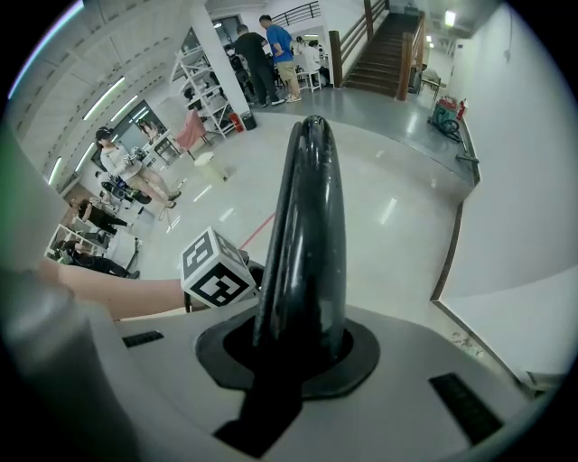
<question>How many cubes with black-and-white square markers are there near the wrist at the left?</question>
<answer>One</answer>
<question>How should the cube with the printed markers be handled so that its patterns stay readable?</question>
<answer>Gently, without covering or scratching the patterns</answer>
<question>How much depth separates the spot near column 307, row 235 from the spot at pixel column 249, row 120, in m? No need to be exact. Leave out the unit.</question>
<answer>2.1</answer>
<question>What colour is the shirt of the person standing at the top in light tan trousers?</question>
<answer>Blue</answer>
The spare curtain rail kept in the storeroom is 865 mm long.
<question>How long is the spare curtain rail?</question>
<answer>865 mm</answer>
